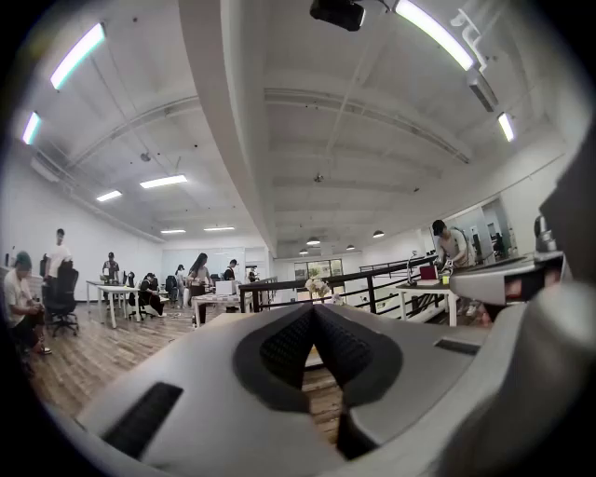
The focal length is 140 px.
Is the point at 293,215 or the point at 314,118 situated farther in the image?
the point at 293,215

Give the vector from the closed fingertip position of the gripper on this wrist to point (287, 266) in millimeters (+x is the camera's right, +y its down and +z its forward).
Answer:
(-701, 1169, 5436)

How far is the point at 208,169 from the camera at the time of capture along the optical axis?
260.5cm

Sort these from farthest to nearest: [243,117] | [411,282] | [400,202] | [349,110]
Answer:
1. [400,202]
2. [349,110]
3. [411,282]
4. [243,117]

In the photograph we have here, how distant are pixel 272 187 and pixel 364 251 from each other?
5.09m

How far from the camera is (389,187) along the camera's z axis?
4151 millimetres

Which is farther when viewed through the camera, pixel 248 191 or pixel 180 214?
pixel 180 214

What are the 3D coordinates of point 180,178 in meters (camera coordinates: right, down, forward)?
(-2.042, -0.958, 1.766)

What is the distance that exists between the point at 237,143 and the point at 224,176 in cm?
249.1

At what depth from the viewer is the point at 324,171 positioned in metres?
3.31

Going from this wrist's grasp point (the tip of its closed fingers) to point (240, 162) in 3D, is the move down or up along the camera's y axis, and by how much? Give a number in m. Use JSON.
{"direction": "up", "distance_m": 0.776}

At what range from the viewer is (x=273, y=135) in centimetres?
215.0

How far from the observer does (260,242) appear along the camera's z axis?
17.590ft

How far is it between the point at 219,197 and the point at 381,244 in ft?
21.85

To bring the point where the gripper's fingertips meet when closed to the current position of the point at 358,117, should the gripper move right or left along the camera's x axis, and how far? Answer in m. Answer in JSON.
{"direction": "right", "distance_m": 0.901}

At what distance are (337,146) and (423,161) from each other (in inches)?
101.26

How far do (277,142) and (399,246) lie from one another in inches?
228.06

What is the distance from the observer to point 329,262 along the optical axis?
232.01 inches

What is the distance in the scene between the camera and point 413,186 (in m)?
4.12

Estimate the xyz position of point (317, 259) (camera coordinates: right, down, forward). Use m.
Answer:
(0.528, 0.965, 5.848)

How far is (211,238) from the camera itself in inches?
195.69

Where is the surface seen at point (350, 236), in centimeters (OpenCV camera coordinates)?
(220.7, -2.0, 655.6)

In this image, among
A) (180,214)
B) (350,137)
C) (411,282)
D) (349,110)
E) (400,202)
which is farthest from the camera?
(400,202)

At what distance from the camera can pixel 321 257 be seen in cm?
589.2

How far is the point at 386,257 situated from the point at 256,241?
5.51m

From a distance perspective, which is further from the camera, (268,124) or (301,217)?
(301,217)

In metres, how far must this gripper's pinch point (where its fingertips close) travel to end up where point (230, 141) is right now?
1.34
